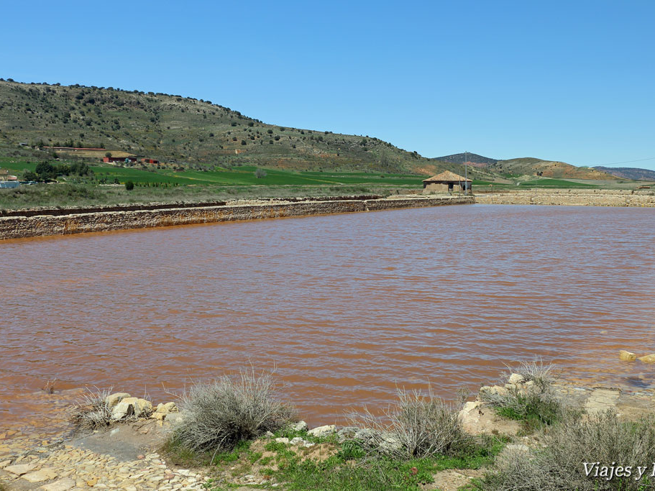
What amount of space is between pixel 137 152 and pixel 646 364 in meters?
79.8

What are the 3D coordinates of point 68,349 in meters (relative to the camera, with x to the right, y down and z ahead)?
(-3.91, 1.56, 8.21)

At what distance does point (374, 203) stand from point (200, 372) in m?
40.7

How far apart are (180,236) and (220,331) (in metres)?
16.9

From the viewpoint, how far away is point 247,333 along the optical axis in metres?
8.94

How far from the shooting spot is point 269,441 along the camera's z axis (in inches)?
194

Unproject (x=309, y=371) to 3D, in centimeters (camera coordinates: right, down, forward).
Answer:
(-24, 170, 722)

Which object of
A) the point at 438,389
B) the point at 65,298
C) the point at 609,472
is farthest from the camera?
the point at 65,298

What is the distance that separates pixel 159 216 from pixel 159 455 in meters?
25.4

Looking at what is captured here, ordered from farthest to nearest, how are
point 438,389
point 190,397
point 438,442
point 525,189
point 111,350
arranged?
point 525,189, point 111,350, point 438,389, point 190,397, point 438,442

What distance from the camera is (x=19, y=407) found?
6.08m

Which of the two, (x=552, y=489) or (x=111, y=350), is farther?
(x=111, y=350)

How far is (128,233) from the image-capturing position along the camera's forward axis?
25757mm

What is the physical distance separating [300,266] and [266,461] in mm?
11673

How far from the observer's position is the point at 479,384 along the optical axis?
665cm

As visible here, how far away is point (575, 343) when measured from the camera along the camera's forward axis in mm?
8216

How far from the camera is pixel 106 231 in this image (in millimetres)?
25803

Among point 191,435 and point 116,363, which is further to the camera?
point 116,363

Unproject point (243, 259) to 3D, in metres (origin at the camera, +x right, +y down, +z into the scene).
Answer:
(-2.75, 0.47, 17.61)

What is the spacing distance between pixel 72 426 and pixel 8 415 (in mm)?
877

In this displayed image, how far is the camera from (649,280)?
1343cm

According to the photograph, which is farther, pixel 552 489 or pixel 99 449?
pixel 99 449

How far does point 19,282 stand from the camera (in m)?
13.5
